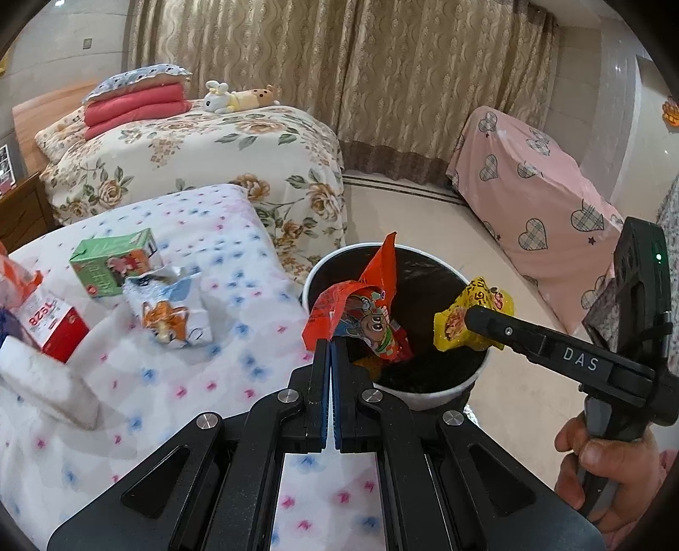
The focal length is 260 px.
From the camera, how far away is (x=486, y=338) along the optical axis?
0.532 feet

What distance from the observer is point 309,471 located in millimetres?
114

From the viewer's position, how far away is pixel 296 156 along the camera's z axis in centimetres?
77.0

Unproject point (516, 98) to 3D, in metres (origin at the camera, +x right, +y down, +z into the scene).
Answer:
(1.541, -1.463, 1.317)

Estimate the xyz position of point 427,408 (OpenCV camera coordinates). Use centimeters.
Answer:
(8.1, 10.5, 18.2)

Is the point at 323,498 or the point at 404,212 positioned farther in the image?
the point at 404,212

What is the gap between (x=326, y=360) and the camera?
0.335 ft

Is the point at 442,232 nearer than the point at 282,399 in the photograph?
No

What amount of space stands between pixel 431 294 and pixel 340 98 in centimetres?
177.1

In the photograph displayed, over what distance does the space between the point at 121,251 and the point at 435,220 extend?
1.615m

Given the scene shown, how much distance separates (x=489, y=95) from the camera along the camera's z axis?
1.378 meters

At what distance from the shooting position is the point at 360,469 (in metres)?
0.117

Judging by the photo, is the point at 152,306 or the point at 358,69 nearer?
the point at 152,306

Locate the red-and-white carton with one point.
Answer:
(48, 324)

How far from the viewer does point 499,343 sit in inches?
5.98

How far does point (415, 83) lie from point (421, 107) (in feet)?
0.641

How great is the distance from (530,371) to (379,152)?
1.751 meters

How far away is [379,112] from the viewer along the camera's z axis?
1.610 meters
